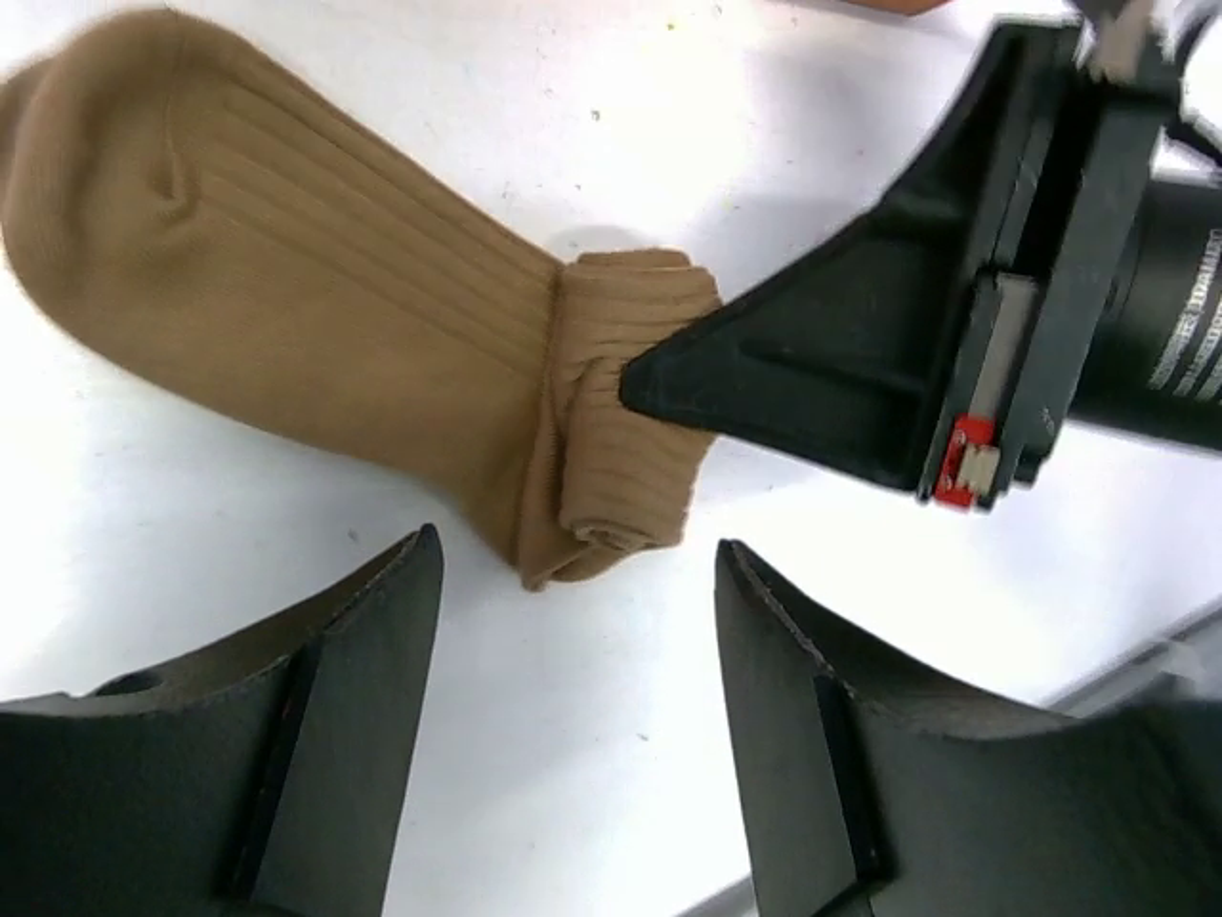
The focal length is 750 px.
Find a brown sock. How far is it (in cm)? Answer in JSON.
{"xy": [205, 220], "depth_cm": 16.5}
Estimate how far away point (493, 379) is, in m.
0.208
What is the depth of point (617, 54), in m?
0.227
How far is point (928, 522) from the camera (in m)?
0.348
